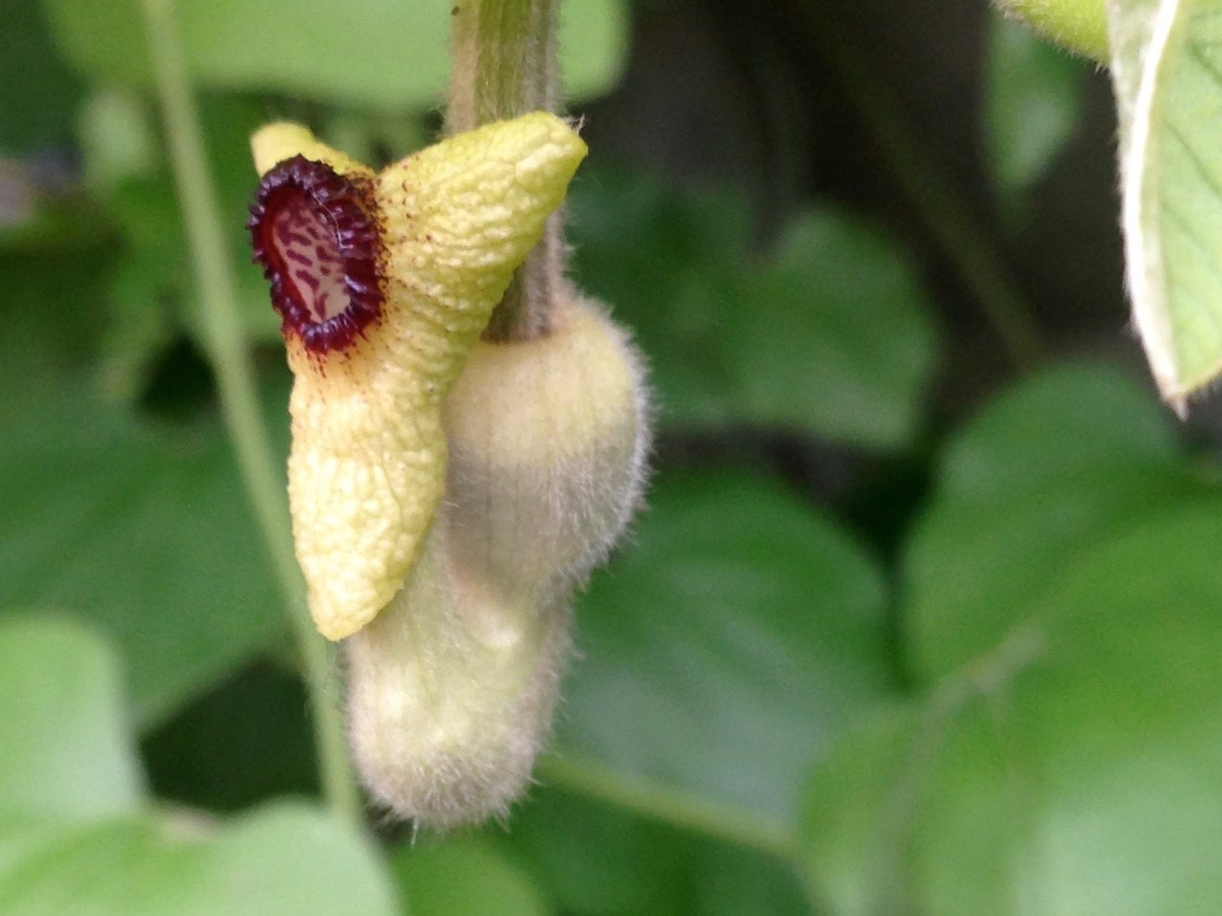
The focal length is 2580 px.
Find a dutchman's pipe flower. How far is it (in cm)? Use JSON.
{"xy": [446, 449], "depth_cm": 13.7}
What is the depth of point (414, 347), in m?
0.14
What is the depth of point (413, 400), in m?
0.14
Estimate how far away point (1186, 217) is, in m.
0.11
